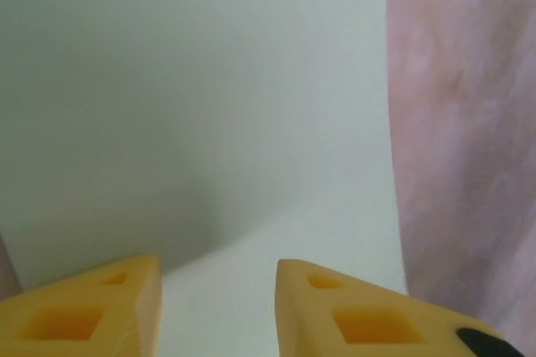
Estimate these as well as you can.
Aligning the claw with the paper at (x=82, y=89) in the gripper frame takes 0.027 m left and 0.037 m up.
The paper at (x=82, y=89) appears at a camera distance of 0.088 m.
